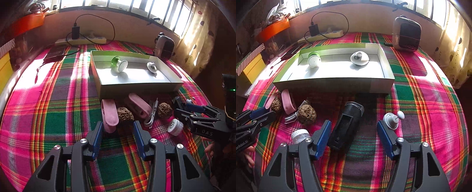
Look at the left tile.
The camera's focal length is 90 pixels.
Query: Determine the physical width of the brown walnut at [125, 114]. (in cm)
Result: 2.1
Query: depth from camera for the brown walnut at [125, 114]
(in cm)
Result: 12.4
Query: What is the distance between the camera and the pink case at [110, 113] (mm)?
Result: 118
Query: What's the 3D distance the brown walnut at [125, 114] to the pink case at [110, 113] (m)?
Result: 0.022
